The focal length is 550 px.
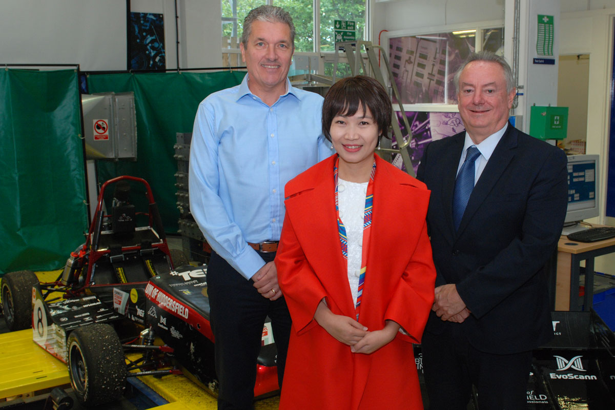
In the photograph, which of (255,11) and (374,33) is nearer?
(255,11)

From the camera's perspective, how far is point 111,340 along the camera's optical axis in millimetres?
3057

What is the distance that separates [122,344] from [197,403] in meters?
0.91

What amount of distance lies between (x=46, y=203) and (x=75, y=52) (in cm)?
258

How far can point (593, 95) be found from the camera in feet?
22.9

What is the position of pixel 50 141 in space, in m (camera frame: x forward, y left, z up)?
(5.98, 2.76, 0.68)

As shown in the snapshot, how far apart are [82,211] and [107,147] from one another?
2.60 ft

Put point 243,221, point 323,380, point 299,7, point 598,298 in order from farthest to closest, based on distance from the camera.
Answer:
point 299,7
point 598,298
point 243,221
point 323,380

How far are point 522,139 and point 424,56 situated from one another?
344 inches

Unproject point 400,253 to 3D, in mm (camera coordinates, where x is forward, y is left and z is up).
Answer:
(1712, -285, -149)

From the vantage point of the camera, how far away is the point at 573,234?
3.93 m

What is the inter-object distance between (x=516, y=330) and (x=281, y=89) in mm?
1180

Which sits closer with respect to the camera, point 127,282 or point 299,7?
point 127,282

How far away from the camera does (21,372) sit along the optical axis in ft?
10.8

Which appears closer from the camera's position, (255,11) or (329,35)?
(255,11)

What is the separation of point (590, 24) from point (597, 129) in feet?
4.30

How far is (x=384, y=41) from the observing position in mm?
10820

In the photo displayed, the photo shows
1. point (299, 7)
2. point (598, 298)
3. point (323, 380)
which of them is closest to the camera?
point (323, 380)

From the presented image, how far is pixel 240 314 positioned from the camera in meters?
1.99

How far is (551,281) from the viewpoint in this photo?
12.3 feet

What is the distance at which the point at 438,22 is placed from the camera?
31.7ft

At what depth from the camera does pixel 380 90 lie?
1.71m

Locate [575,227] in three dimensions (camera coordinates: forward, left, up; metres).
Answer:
(4.14, -2.00, -0.17)
